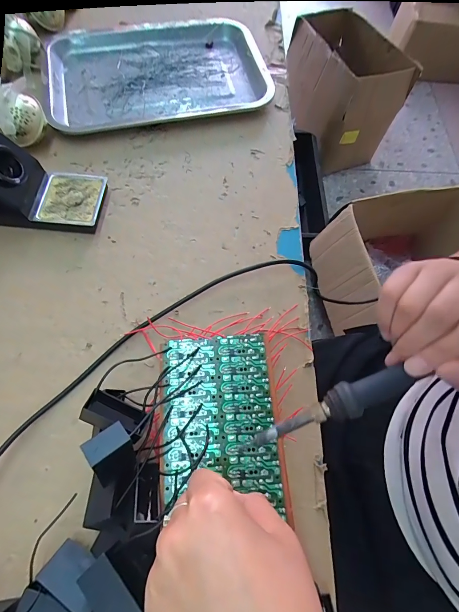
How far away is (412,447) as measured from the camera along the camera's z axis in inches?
12.98

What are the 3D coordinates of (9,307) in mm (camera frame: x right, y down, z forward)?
(-225, 1, 324)

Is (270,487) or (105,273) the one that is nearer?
(270,487)

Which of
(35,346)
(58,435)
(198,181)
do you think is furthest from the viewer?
(198,181)

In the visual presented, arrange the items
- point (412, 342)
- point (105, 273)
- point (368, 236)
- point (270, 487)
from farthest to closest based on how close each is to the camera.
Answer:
point (368, 236) → point (105, 273) → point (270, 487) → point (412, 342)

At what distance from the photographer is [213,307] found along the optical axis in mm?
334

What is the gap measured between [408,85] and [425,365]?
1568mm

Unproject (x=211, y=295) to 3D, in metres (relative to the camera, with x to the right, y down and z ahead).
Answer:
(-0.020, -0.012, 0.336)

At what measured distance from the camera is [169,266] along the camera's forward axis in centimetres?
35.1

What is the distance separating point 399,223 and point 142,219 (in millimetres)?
993

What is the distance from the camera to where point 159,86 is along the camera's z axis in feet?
1.488

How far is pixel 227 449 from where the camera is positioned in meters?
0.251

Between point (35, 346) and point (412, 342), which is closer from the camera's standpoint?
point (412, 342)

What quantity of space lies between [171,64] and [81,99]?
141mm

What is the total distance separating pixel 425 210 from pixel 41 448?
117.5cm

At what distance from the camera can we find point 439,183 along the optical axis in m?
1.459

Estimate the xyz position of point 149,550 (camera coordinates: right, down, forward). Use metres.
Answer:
(-0.056, 0.172, 0.222)

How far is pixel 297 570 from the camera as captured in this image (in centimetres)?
15.1

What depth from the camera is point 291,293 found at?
0.345 m

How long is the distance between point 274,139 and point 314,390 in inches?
12.87

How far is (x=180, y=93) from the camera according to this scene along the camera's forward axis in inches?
17.79

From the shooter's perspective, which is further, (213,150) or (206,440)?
(213,150)

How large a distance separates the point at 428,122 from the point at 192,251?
5.816ft
